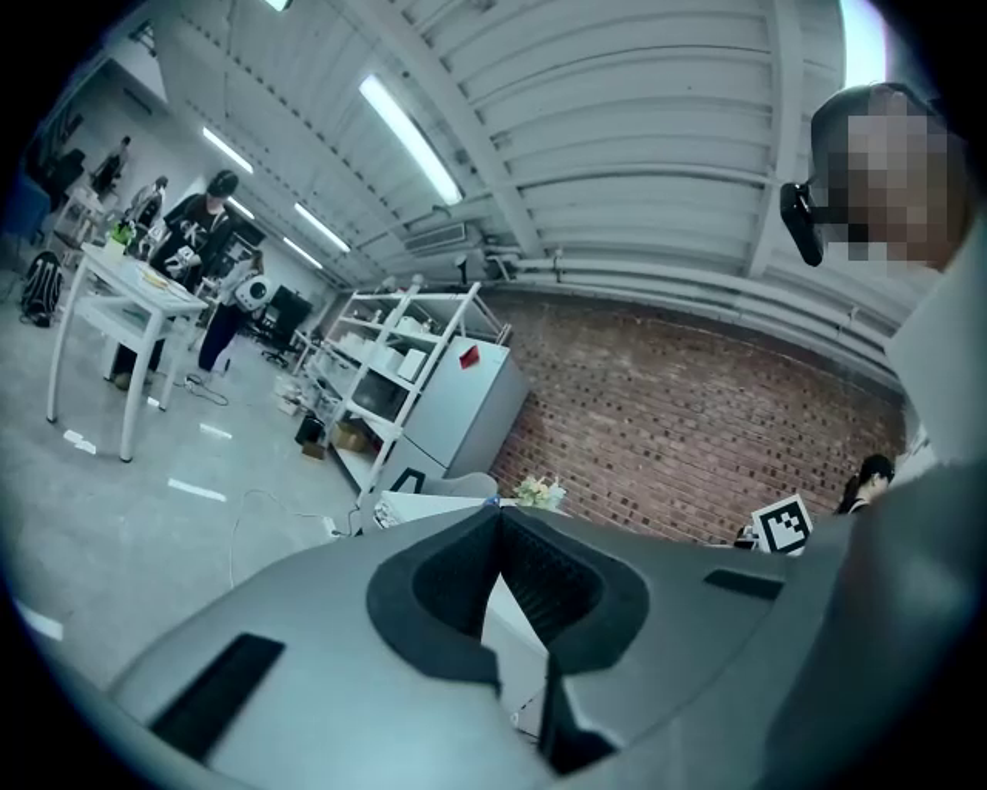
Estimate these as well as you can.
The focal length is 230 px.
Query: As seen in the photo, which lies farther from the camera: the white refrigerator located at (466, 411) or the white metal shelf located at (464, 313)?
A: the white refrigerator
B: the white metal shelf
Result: B
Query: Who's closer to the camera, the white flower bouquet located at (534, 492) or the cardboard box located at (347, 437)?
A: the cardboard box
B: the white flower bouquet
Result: B
